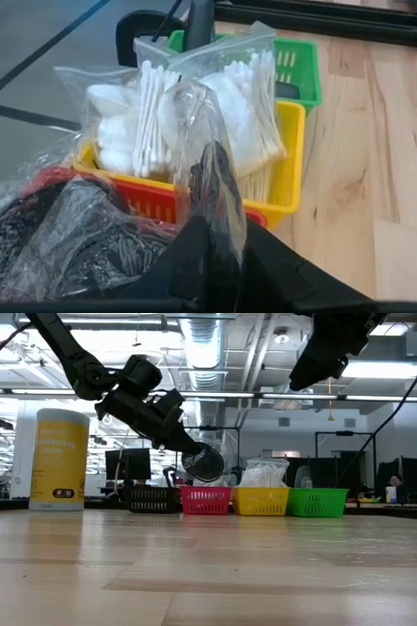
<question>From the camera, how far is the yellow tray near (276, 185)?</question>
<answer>Approx. 25.9cm</answer>
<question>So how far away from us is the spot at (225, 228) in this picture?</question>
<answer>Approx. 9.0cm</answer>
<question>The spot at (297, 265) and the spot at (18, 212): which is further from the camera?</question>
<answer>The spot at (18, 212)</answer>
